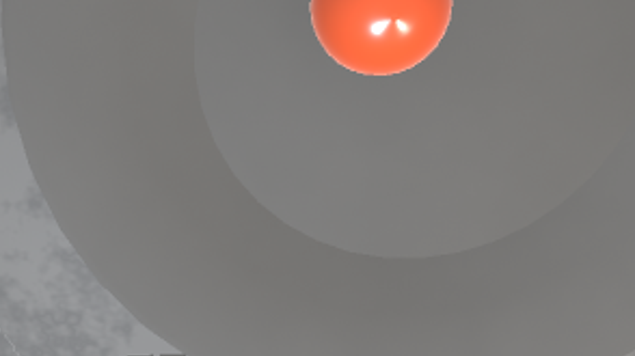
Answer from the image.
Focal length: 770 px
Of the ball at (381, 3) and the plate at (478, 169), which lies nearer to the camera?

The ball, by the look of it.

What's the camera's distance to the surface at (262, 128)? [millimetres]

The camera is 256 millimetres from the surface at (262, 128).

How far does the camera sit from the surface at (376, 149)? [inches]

I'd say 10 inches.

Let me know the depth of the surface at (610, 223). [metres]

Maybe 0.28 metres.

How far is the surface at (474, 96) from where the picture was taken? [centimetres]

It's 26 centimetres away.

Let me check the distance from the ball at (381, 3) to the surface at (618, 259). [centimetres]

The distance is about 14 centimetres.

